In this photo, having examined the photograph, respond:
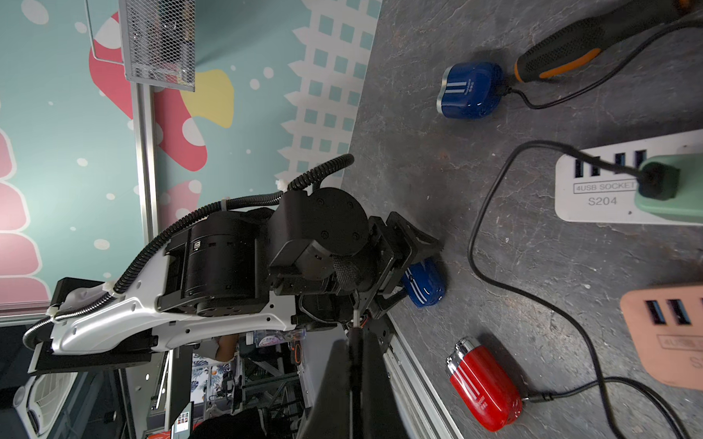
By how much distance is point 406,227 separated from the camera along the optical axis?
0.293m

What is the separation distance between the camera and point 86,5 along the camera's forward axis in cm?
42.2

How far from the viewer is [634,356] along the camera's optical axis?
0.603ft

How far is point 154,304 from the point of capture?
23.1 cm

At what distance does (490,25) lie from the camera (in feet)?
0.946

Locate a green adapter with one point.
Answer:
(693,185)

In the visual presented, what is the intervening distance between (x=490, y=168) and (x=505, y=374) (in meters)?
0.195

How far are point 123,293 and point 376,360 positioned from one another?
28.8 centimetres

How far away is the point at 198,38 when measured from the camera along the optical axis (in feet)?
1.619

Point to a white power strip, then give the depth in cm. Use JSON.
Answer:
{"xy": [591, 189], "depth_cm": 18.1}

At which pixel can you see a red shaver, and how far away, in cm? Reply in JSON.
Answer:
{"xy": [486, 388], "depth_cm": 25.0}

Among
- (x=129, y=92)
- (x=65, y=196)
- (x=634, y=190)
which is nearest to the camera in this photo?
(x=634, y=190)

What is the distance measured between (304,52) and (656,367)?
653 millimetres

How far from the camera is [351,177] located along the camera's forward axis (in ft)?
2.012

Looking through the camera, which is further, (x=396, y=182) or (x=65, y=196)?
(x=65, y=196)

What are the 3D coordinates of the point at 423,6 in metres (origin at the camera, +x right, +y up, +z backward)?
(0.111, 0.305, -0.395)

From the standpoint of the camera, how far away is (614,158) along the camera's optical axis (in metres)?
0.171

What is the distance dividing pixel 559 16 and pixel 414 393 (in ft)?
1.467

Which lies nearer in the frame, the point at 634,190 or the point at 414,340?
the point at 634,190

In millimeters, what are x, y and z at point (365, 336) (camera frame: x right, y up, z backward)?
(5, -38, -93)

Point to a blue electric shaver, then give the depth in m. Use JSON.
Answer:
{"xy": [426, 284], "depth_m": 0.328}
